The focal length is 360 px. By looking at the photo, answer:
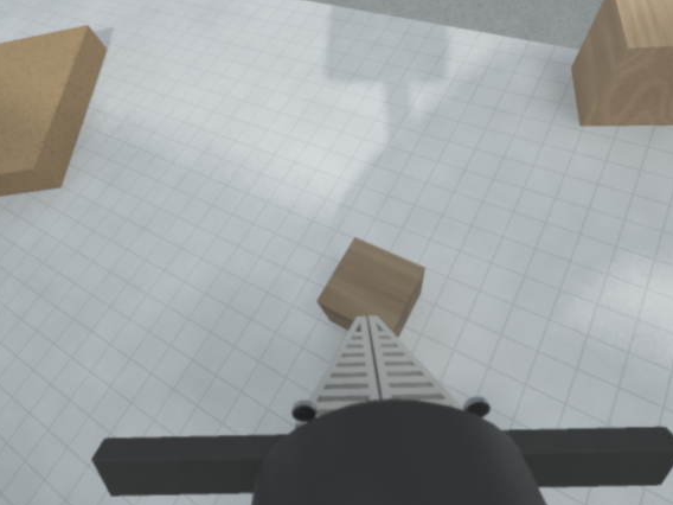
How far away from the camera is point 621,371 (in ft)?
0.453

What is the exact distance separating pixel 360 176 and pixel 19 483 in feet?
0.709

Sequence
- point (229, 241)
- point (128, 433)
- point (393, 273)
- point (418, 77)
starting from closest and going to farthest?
point (393, 273) < point (128, 433) < point (229, 241) < point (418, 77)

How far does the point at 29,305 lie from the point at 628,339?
292 mm

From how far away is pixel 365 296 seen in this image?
0.443 feet

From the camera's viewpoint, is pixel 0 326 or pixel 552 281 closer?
pixel 552 281

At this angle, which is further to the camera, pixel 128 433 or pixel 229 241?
pixel 229 241

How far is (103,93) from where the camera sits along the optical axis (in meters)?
0.266

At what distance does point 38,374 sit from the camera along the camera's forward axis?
0.583ft

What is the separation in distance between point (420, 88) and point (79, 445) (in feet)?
0.840

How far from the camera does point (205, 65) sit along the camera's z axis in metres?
0.260

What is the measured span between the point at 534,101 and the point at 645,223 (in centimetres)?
8.5

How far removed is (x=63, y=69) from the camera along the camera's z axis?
0.251 metres

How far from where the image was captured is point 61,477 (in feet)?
0.507

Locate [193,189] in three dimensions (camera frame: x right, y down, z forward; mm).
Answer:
(-84, -37, 213)

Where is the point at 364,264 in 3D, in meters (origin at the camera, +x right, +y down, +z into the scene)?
(0.011, 0.005, 0.141)

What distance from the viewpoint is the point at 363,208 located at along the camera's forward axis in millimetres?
189
